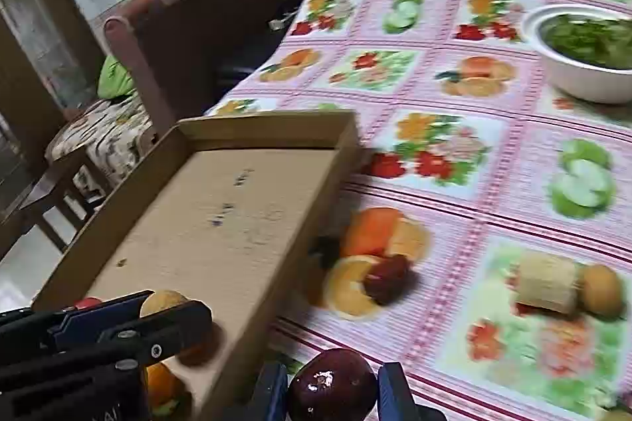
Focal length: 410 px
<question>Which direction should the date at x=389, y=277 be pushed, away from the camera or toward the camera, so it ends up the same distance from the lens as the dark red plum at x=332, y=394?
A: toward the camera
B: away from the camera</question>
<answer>A</answer>
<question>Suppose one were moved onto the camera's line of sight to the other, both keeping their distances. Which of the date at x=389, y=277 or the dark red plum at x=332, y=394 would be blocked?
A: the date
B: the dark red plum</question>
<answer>A</answer>
